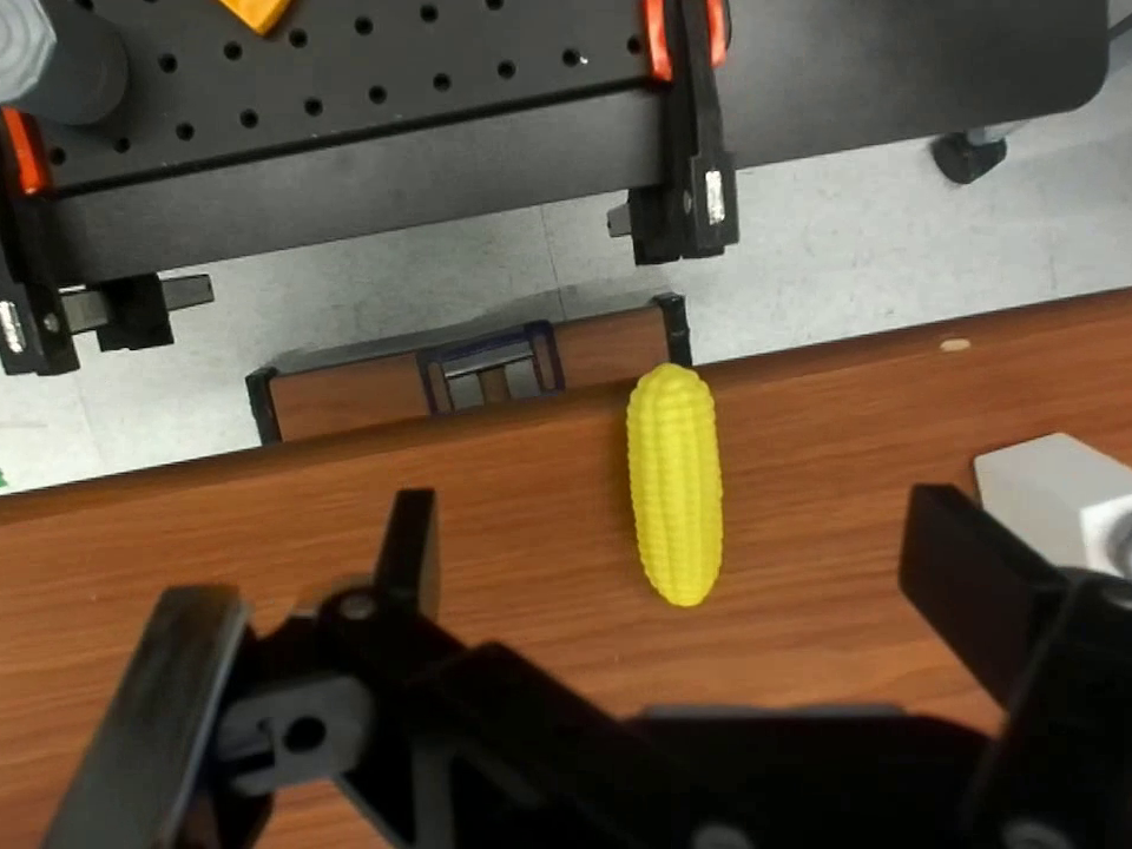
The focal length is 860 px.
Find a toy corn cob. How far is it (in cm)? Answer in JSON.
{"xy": [677, 489], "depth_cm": 31.1}
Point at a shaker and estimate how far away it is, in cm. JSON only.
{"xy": [1064, 494], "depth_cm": 29.4}
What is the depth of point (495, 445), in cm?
33.1
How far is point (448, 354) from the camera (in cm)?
100.6
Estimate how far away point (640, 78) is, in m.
0.34
